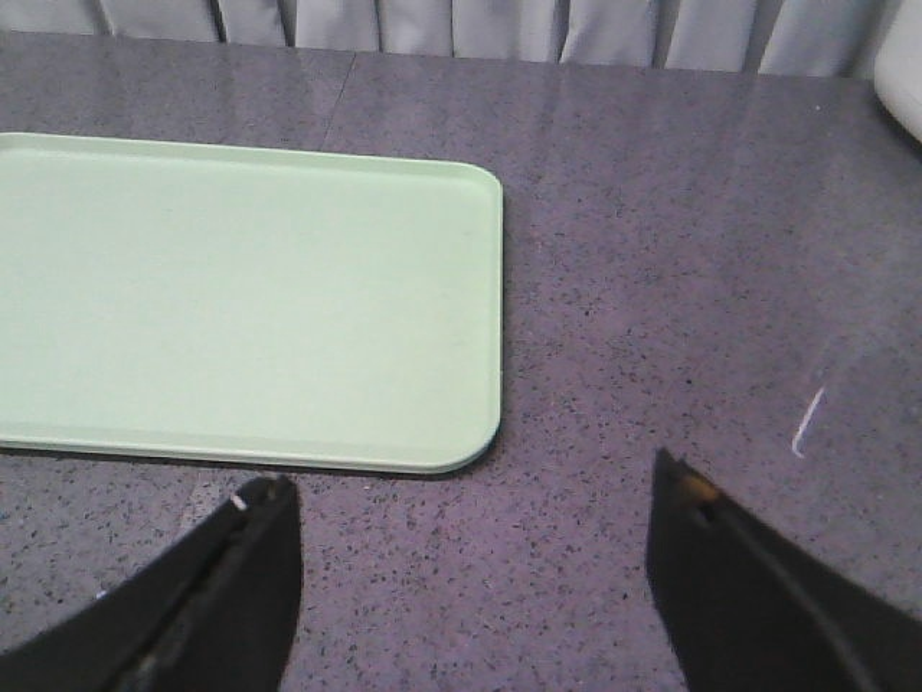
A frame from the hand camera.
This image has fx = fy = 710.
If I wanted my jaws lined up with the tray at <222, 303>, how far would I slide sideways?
left: 0.135m

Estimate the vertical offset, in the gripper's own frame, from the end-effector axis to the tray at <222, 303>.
down: 0.055m

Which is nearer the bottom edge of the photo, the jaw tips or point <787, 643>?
point <787, 643>

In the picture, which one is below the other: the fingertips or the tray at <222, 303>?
the fingertips

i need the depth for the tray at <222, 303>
0.396m

